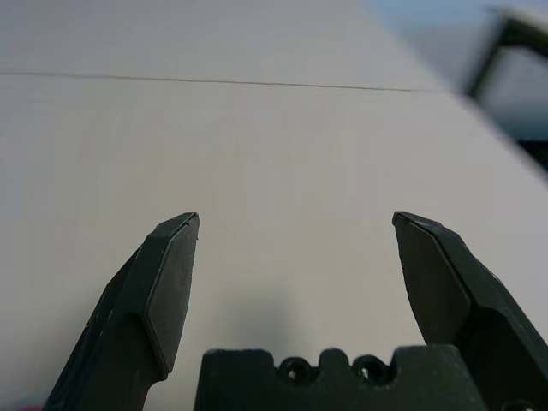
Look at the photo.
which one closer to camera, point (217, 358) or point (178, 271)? point (217, 358)
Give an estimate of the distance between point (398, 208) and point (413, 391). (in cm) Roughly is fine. 20cm
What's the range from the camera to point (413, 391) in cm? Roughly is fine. 5cm
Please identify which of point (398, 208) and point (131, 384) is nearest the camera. point (131, 384)
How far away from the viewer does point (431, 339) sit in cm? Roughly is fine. 9cm
